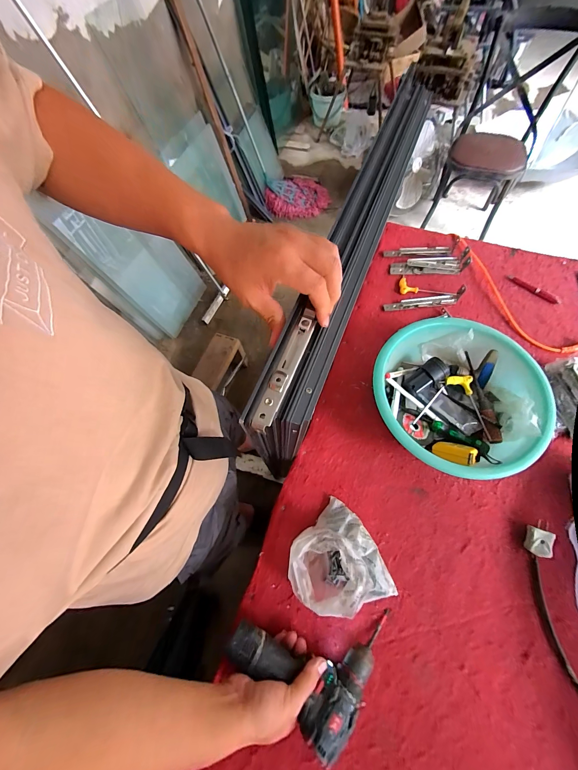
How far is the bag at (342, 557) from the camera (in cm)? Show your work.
Edges: (329, 497), (380, 600)
Physical size ≈ 19.7 cm
Size in pixels = √((380 - 329)² + (600 - 497)²) = 115 px
Focal length ≈ 280 px
Distance from the camera = focal length · physical size / size in pixels = 280 · 19.7 / 115 = 48.0 cm
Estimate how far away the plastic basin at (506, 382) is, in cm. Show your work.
Edges: (374, 399), (554, 399)
Physical size ≈ 37.2 cm
Size in pixels = 554 - 374 = 180 px
Distance from the camera = focal length · physical size / size in pixels = 280 · 37.2 / 180 = 57.9 cm
